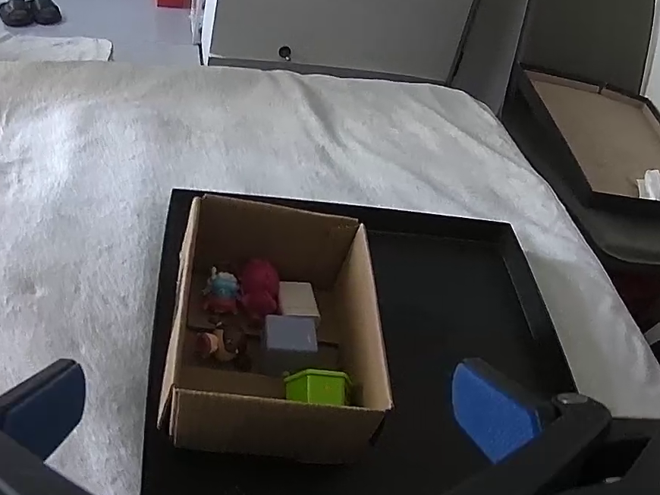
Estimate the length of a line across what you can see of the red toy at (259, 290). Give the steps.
True size: about 5.5 cm
Opposite edges: (259, 259), (259, 319)
Size in the image = 319 - 259 = 60 px
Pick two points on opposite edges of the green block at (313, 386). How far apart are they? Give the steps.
True size: about 4.9 cm
Opposite edges: (284, 385), (348, 389)
Size in the image = sqrt((348 - 284)^2 + (389 - 385)^2) = 64 px
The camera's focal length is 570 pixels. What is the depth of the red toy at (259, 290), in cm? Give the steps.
Depth = focal length * true size / size in the image = 570 * 5.5 / 60 = 52.2 cm
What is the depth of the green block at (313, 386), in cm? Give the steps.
Depth = focal length * true size / size in the image = 570 * 4.9 / 64 = 43.6 cm
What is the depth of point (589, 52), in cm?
102.4
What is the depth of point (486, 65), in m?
1.790
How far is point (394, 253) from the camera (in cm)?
62.5
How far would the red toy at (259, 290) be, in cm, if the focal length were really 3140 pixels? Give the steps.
Depth = focal length * true size / size in the image = 3140 * 5.5 / 60 = 287.8 cm
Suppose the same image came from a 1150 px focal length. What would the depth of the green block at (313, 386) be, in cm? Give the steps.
Depth = focal length * true size / size in the image = 1150 * 4.9 / 64 = 88.0 cm
